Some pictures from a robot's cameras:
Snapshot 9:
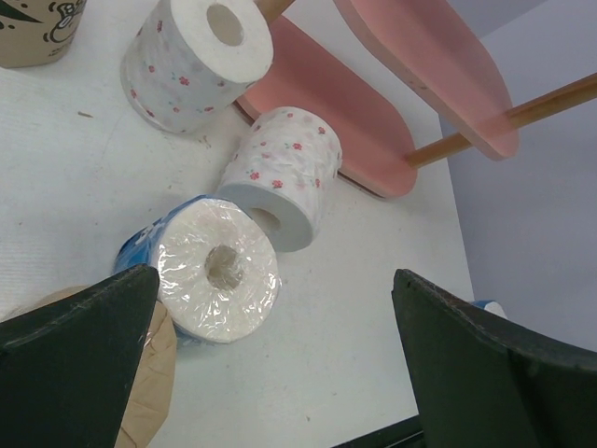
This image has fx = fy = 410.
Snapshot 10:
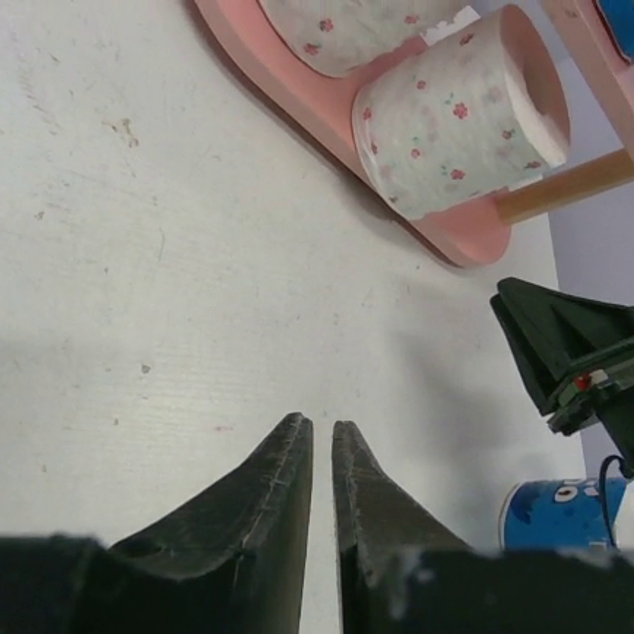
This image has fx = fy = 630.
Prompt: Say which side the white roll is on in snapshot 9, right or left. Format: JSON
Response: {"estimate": "left"}

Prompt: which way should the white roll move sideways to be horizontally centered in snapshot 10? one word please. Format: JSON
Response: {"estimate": "left"}

